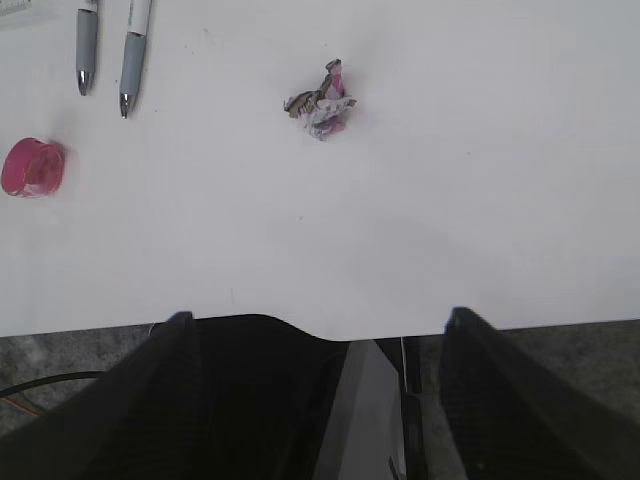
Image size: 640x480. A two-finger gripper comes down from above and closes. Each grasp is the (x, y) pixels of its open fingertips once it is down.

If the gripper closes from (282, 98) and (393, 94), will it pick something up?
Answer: Yes

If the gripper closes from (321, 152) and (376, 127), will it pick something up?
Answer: No

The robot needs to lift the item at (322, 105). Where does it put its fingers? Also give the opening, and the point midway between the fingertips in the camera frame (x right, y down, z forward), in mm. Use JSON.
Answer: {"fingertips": [[300, 132], [359, 53]], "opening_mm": 57, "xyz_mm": [4, -76, 296]}

